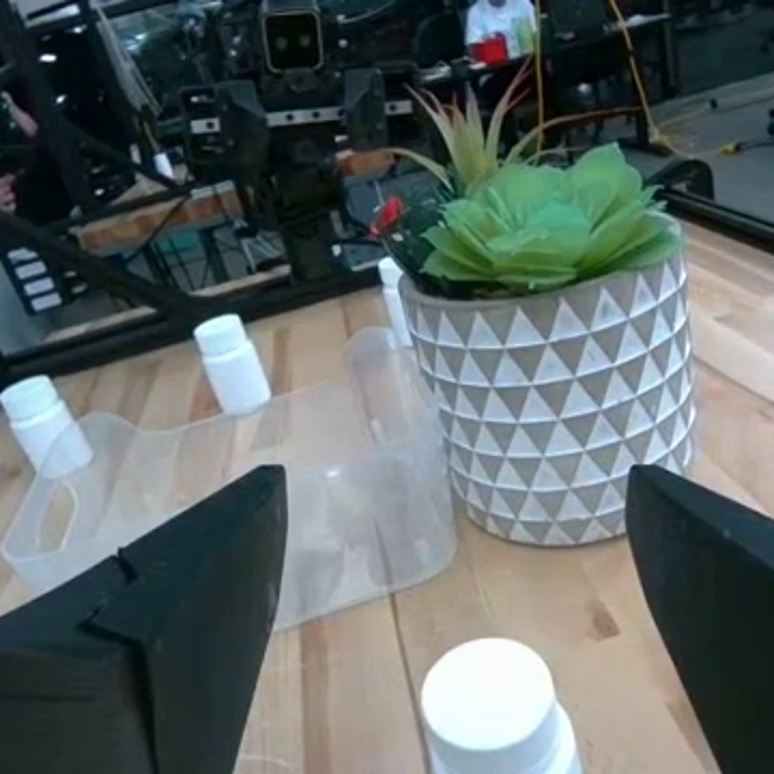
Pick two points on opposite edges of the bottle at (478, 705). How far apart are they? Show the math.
Physical size ≈ 3.8 cm
Opposite edges: (420, 705), (562, 705)
Size in the image = 562 - 420 = 142 px
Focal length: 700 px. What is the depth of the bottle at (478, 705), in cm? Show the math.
Depth = focal length * physical size / size in the image = 700 * 3.8 / 142 = 18.7 cm
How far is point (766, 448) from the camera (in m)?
0.37
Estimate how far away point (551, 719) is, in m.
0.18
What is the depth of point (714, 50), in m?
4.62
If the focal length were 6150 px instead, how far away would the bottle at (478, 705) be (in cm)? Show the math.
Depth = focal length * physical size / size in the image = 6150 * 3.8 / 142 = 164.6 cm
